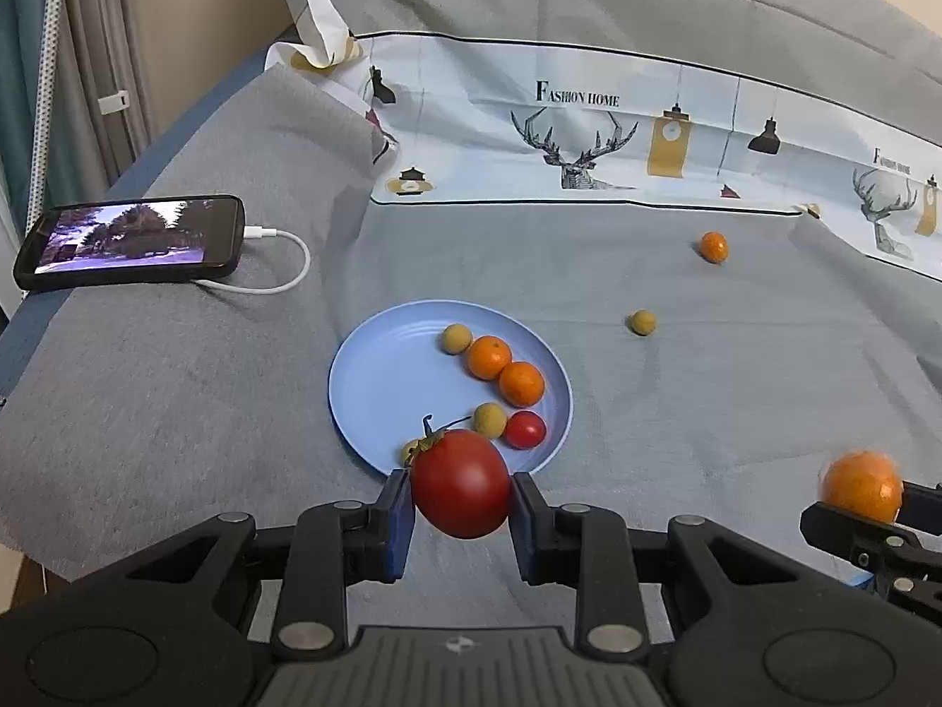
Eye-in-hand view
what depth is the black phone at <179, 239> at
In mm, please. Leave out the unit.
292
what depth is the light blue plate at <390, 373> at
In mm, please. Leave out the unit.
441
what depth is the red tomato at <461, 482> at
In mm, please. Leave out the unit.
135
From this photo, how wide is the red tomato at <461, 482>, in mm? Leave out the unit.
26
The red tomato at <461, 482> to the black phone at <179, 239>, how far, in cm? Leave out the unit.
26.2
